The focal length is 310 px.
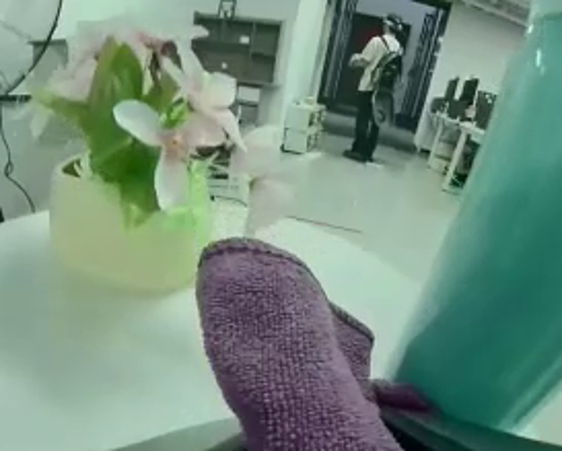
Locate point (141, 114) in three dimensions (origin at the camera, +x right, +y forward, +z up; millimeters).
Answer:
(-67, 144, 53)

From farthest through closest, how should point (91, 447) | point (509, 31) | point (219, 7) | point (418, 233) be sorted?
1. point (509, 31)
2. point (219, 7)
3. point (418, 233)
4. point (91, 447)

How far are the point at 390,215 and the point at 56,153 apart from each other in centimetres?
242.3

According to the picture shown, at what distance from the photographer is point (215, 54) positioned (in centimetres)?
295.6

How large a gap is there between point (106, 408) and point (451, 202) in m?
3.31

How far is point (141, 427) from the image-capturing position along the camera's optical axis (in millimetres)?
130

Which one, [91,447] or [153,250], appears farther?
[153,250]

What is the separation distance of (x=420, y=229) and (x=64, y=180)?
7.681ft

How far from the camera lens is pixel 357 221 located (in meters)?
2.19

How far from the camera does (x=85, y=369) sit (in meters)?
0.15

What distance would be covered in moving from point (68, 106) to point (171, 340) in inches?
5.72

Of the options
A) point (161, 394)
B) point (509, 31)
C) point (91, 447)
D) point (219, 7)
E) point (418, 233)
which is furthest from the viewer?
point (509, 31)

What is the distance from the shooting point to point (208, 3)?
9.242ft

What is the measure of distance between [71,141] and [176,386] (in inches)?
96.49

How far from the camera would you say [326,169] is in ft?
10.33

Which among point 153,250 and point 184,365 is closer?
point 184,365

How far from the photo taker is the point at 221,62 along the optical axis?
2.98m

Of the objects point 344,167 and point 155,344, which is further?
point 344,167

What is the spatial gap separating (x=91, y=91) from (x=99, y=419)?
0.547ft

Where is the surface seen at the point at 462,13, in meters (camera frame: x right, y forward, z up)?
(2.628, 3.832, 3.360)

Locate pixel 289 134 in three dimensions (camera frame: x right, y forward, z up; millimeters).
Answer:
(77, 3426, 1007)

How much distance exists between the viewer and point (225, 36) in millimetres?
2865

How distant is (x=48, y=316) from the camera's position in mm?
179
